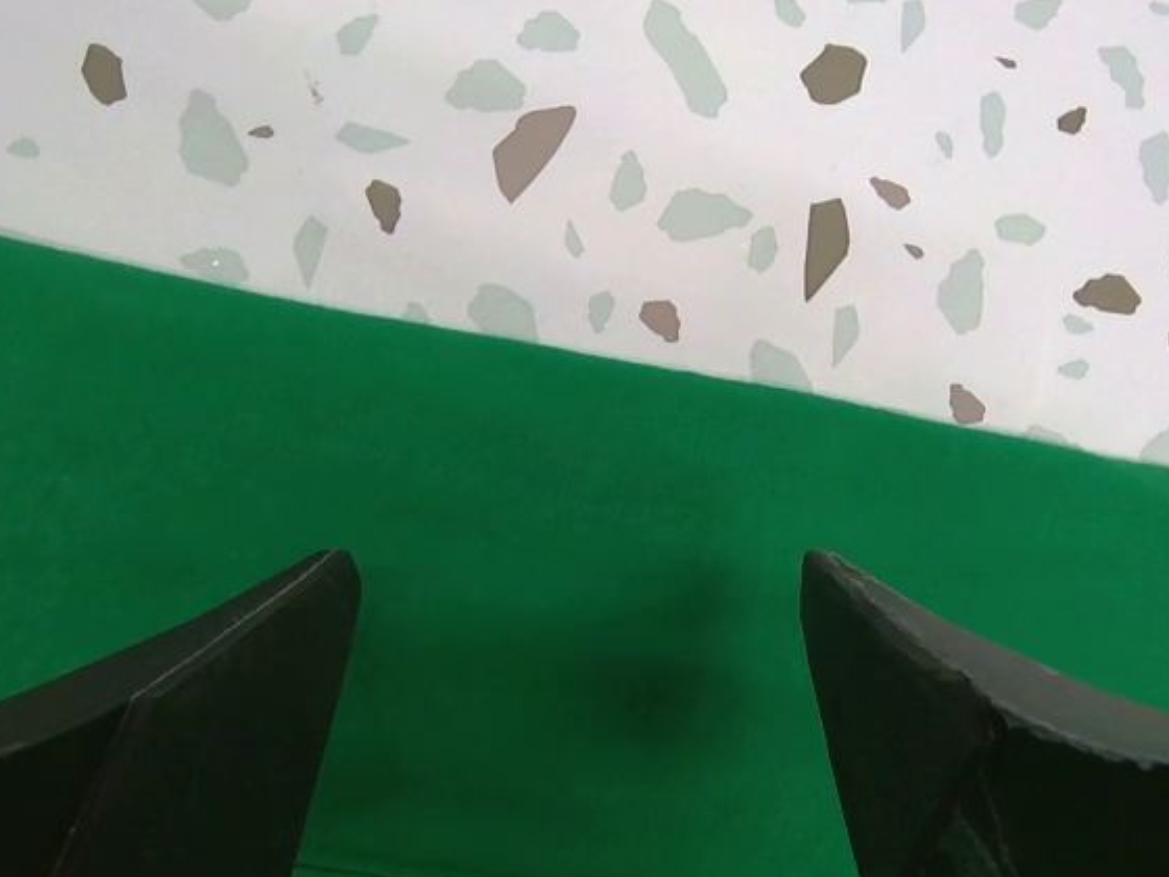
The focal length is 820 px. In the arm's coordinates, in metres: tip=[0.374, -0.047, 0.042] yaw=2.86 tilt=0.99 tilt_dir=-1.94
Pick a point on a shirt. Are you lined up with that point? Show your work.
Shirt: at (566, 493)
Going straight down, the gripper lands at: (564, 568)
Offset right in the image ~ 0.000 m
Offset up in the image ~ 0.017 m
Image right, in the arm's axes = (cos(yaw), sin(yaw)) = (cos(2.86), sin(2.86)) = (-0.961, 0.278)
Image up, in the arm's axes = (-sin(yaw), cos(yaw)) = (-0.278, -0.961)
Move = offset right * image right + offset up * image up = 0.000 * (-0.961, 0.278) + 0.017 * (-0.278, -0.961) = (-0.005, -0.016) m
Goal = tip + move = (0.374, -0.047) + (-0.005, -0.016) = (0.369, -0.063) m
Distance to move = sqrt((-0.005)**2 + (-0.016)**2) = 0.017 m
Lined up (within 0.02 m)? 0.017 < 0.02, so yes
